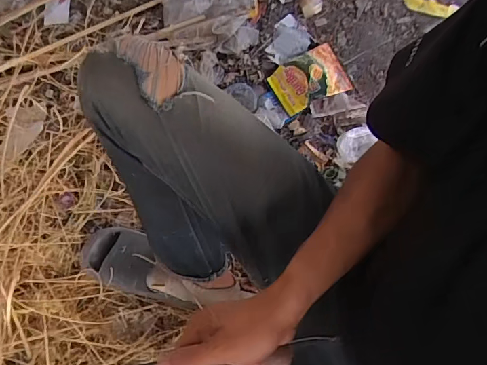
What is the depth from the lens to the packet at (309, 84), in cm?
100.2
